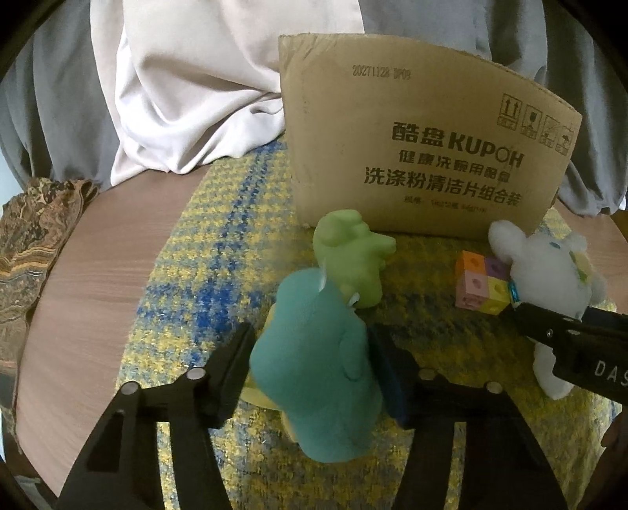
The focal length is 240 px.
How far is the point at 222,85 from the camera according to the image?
27.8 centimetres

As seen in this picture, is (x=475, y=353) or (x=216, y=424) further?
(x=475, y=353)

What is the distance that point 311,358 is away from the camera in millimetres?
79

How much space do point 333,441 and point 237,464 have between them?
0.07 meters

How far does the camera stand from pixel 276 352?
7.7 centimetres

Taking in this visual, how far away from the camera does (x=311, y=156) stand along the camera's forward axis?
0.15 m

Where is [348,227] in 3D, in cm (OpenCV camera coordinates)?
(2.2, -2.3, 13.6)

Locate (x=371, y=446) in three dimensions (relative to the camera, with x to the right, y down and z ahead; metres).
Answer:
(0.032, 0.095, 0.098)

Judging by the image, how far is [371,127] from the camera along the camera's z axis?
12.4 centimetres

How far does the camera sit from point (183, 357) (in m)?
0.14

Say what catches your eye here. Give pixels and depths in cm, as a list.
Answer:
- teal plush (314, 377): 7.7 cm
- yellow-blue woven mat (220, 251): 19.7 cm

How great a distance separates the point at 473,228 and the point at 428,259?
0.05 m

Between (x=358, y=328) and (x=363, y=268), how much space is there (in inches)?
1.61

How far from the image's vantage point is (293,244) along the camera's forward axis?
194 mm

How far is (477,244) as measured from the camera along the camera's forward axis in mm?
179

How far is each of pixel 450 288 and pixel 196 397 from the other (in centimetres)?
16.9

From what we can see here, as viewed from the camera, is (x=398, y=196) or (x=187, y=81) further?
(x=187, y=81)

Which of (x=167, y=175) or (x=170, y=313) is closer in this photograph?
(x=170, y=313)
